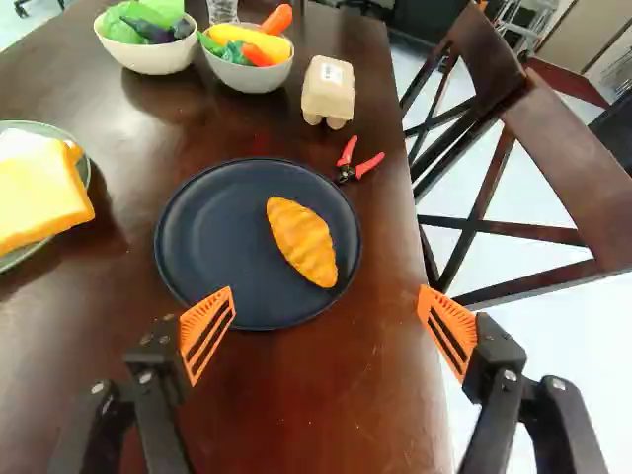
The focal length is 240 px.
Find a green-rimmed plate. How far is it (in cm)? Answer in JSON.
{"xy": [82, 166], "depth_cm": 30.6}
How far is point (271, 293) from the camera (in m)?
0.287
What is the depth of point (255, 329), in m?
0.253
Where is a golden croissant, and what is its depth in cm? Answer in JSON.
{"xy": [302, 242], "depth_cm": 28.0}
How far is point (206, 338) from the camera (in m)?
0.143
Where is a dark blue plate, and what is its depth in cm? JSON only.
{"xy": [213, 232], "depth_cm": 31.3}
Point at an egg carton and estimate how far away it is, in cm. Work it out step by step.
Location: (330, 91)
Edge pixels: (302, 89), (354, 96)
Apparent span = √((354 − 302)² + (96 − 89)²) = 52 px
True span ≈ 9.3 cm
Distance from the camera = focal length × true span ÷ apparent span = 240 × 9.3 ÷ 52 = 42.9 cm
